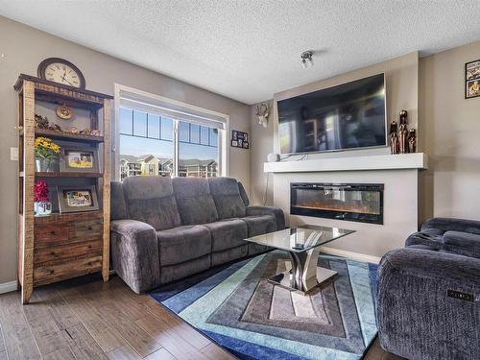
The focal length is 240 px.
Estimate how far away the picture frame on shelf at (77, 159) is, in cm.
240.2
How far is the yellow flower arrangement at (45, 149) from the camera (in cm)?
214.6
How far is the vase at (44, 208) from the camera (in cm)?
214.3
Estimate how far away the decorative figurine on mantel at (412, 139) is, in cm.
273.2
